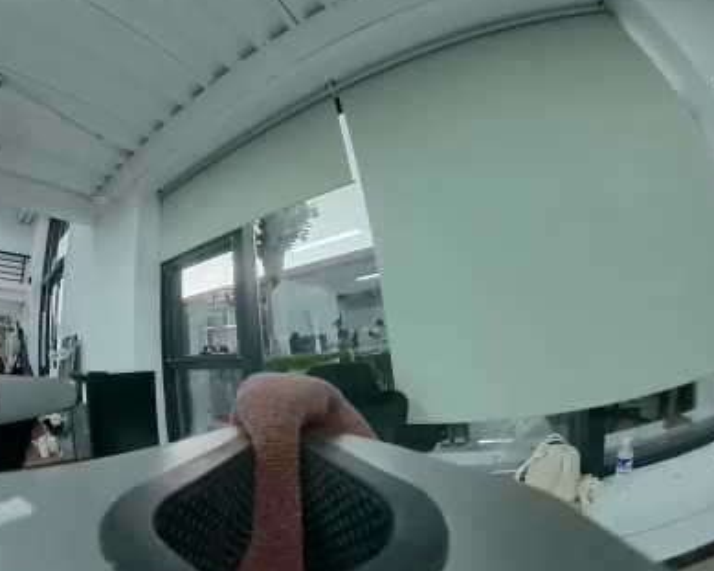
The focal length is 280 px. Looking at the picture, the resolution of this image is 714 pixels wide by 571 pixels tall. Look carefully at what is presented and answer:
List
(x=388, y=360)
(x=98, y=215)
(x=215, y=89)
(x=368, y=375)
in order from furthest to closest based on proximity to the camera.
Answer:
(x=98, y=215) → (x=215, y=89) → (x=388, y=360) → (x=368, y=375)

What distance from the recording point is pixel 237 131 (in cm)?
168.4

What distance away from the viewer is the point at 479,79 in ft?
3.968

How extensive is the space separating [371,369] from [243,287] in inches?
38.36

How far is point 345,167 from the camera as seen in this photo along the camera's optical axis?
142.3 centimetres

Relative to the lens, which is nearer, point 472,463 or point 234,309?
point 472,463

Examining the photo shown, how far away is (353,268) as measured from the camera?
1393mm

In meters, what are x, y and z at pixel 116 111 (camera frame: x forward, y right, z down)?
(1.383, -1.732, -1.373)

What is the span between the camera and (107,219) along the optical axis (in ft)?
6.749

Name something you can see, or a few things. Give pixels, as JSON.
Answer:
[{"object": "cloth", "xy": [279, 496]}]

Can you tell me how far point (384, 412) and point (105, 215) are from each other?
3.150m

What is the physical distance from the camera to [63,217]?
1894 mm

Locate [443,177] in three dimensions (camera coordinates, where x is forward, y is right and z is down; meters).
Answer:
(1.234, 0.402, -0.484)

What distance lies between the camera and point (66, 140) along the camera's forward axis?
53.17 inches

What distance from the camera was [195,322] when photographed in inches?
72.71

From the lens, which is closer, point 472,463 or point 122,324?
point 472,463

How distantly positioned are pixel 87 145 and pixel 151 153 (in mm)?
671

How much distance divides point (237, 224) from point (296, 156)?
1.866 ft
